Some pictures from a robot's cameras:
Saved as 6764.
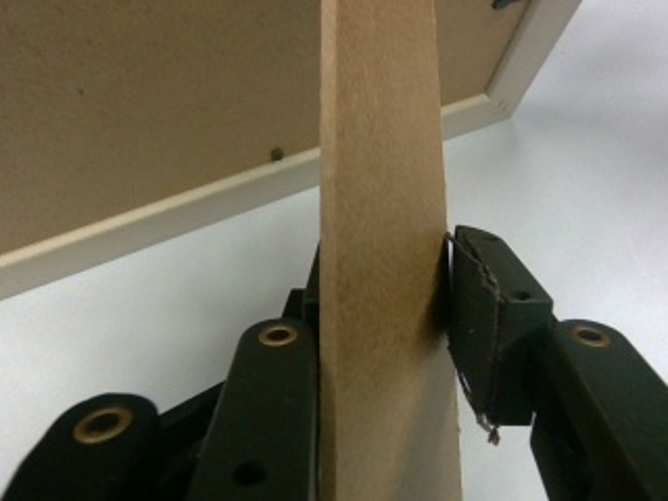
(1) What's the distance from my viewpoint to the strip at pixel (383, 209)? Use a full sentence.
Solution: Relative to the camera, the strip at pixel (383, 209) sits at a depth of 0.080 m.
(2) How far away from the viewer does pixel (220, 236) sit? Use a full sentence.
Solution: The distance between the camera and pixel (220, 236) comes out to 0.194 m.
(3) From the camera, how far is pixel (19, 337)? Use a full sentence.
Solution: The camera is separated from pixel (19, 337) by 0.174 m.
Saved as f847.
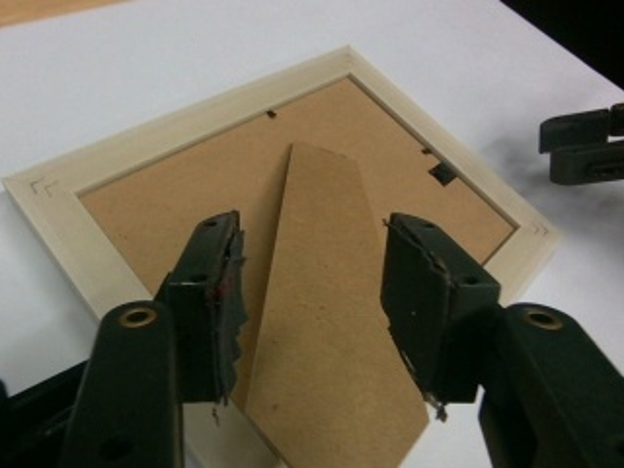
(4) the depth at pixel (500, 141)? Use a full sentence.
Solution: The camera sees pixel (500, 141) at a depth of 0.352 m.
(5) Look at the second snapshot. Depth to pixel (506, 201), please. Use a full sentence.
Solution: The camera is separated from pixel (506, 201) by 0.283 m.
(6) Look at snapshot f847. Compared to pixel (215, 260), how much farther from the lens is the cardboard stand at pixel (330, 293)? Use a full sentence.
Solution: With pixel (215, 260) set to zero depth, the cardboard stand at pixel (330, 293) sits at 0.087 m.
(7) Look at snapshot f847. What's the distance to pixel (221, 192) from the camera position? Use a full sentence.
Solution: The camera sees pixel (221, 192) at a depth of 0.221 m.
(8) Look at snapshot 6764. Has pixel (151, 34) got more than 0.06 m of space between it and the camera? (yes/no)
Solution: Yes
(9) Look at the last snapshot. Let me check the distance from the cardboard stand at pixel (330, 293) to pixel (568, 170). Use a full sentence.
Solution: From the cardboard stand at pixel (330, 293) to pixel (568, 170) it is 0.198 m.
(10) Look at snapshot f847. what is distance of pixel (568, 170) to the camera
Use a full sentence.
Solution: Along the camera's viewing axis, pixel (568, 170) is 0.278 m out.
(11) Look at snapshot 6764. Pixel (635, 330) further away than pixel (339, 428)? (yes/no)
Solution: Yes
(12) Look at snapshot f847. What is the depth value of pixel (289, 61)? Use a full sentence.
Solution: The photo places pixel (289, 61) at a depth of 0.323 m.
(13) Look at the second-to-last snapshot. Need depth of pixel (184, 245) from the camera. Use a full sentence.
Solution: The distance between the lens and pixel (184, 245) is 0.193 m.
